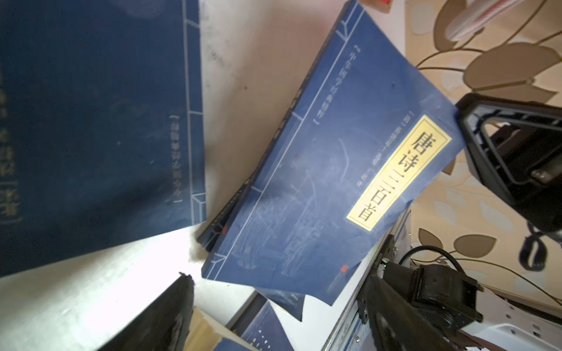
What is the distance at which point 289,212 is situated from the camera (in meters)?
0.152

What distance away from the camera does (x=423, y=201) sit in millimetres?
605

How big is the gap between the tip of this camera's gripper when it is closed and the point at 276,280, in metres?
0.082

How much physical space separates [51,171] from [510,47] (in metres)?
0.692

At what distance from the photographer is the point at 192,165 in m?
0.124

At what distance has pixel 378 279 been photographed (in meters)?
0.088

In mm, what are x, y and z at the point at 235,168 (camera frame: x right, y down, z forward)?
(-36, -5, 157)

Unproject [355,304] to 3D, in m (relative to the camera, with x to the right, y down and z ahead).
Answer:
(0.135, 0.220, 0.353)

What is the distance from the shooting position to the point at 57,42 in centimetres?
7.9

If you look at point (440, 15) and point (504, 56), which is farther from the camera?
point (440, 15)

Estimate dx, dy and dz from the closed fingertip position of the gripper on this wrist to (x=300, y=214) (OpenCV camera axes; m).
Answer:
(0.016, -0.020, 0.061)

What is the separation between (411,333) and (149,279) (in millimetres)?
136

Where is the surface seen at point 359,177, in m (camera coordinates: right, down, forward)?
(0.065, 0.002, 0.160)

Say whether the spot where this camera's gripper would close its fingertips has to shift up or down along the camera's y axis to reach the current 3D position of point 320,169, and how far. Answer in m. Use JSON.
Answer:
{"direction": "up", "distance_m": 0.054}

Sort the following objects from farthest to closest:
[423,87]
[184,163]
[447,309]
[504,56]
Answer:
[504,56] → [447,309] → [423,87] → [184,163]

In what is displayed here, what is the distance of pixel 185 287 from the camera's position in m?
0.086

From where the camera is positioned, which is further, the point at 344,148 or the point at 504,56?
the point at 504,56

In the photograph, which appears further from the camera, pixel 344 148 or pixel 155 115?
pixel 344 148

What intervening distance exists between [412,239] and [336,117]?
2.324ft

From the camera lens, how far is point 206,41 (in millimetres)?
134

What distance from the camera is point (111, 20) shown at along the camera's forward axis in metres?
0.091

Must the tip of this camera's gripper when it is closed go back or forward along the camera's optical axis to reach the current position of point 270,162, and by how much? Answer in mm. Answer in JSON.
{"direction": "forward", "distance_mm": 41}

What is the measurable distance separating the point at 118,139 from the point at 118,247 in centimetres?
5.7

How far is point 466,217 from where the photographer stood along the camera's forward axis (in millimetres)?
545

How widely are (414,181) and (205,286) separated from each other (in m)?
0.188

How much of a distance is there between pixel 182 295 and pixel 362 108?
151 millimetres

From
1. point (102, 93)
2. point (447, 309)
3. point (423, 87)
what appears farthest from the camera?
point (447, 309)
